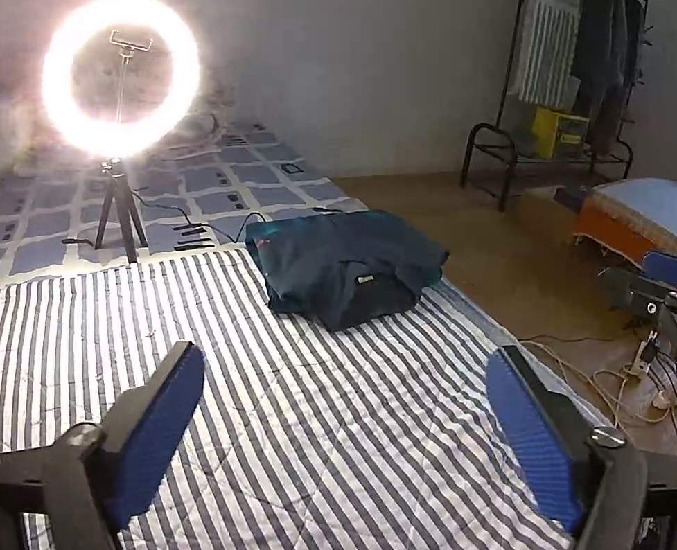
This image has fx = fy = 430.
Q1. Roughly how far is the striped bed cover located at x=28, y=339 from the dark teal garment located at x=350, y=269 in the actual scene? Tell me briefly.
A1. About 21.8 in apart.

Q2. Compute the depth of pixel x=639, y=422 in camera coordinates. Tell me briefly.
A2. Estimated at 34.9 in.

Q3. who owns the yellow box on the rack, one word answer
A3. Unknown

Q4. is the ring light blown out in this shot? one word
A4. Yes

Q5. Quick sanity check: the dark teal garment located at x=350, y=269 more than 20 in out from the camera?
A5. Yep

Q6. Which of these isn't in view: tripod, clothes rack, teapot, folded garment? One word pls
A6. Teapot

